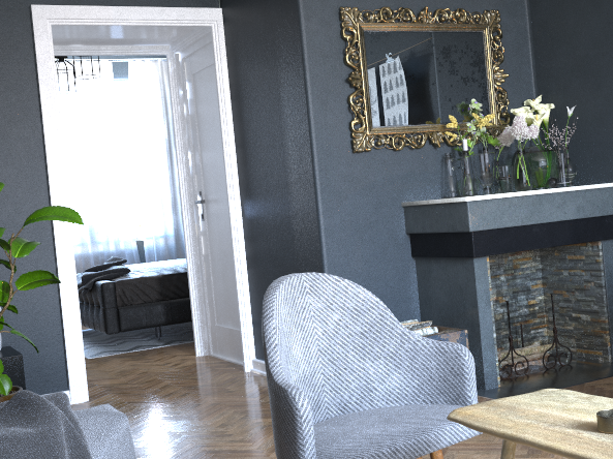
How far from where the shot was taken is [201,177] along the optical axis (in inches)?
254

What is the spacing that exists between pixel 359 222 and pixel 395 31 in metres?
1.06

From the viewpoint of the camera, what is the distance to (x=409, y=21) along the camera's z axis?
16.5 ft

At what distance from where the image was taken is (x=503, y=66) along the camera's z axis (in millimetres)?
5289

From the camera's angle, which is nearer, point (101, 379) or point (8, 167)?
point (8, 167)

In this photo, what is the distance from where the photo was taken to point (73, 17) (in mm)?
5349

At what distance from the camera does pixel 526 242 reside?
15.1ft

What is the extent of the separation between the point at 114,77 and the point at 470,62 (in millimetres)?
6028

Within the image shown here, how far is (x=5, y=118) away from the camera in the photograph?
522 cm

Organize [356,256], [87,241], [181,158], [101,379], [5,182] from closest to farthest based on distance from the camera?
[356,256] → [5,182] → [101,379] → [181,158] → [87,241]

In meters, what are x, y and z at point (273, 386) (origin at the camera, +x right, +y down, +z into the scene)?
(-0.08, 0.38, 2.25)

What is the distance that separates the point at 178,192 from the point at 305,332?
7936mm

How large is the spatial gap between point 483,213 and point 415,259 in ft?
2.13

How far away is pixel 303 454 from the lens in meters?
2.14

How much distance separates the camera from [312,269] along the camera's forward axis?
4.90m

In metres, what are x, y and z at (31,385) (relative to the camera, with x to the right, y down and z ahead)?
(-1.54, 0.87, 5.25)

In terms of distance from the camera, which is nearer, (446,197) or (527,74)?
(446,197)

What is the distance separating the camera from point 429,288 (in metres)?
4.91

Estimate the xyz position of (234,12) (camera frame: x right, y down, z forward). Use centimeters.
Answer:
(-43, -131, 555)

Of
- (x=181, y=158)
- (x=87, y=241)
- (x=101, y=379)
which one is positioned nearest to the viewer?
(x=101, y=379)

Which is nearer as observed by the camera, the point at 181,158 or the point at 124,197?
the point at 181,158

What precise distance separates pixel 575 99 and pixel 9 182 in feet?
10.5

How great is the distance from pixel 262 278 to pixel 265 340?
321 centimetres
